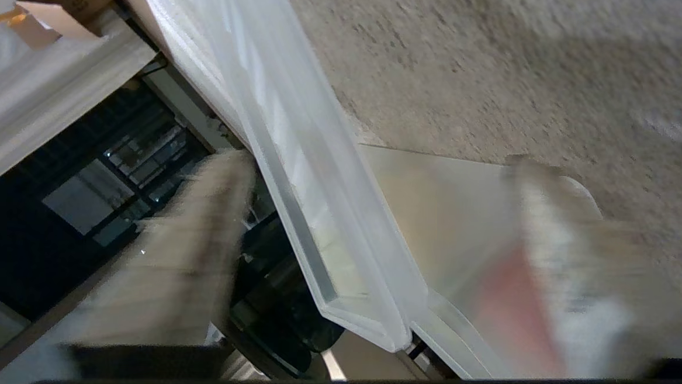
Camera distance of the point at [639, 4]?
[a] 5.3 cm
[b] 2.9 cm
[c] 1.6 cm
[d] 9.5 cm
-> [d]
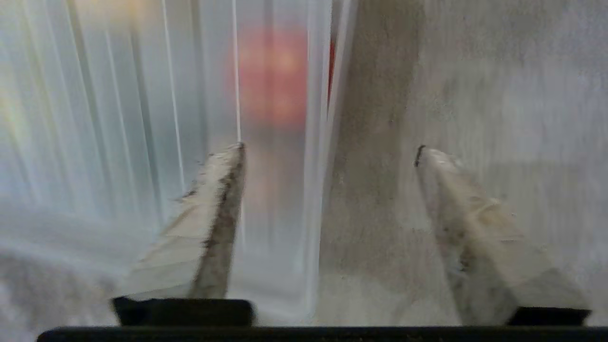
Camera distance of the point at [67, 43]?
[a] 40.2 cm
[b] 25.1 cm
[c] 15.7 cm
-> [b]
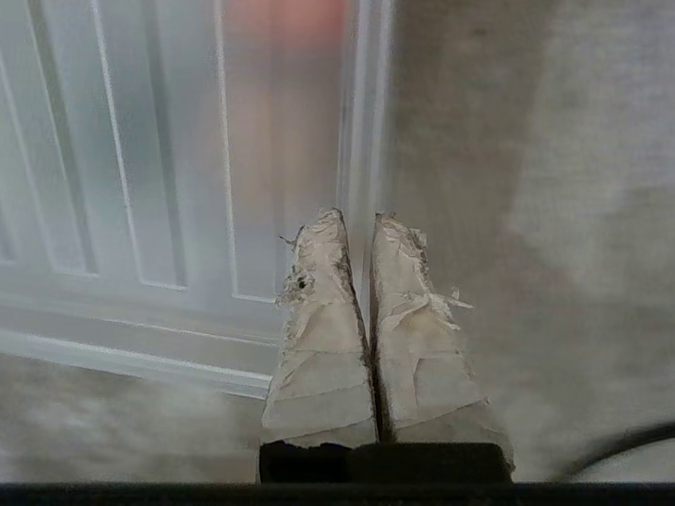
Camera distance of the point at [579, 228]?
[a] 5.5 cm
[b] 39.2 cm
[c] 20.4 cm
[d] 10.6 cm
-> [c]
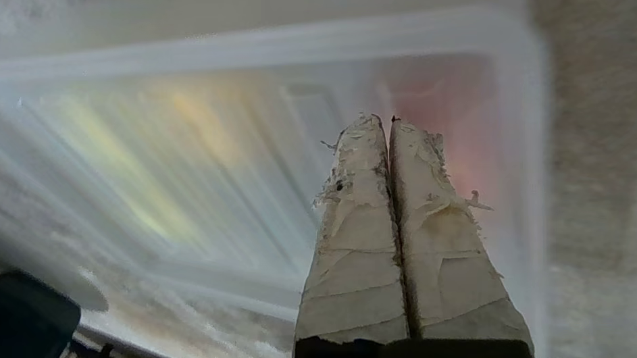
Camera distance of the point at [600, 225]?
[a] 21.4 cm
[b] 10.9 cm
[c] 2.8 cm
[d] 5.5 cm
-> [a]
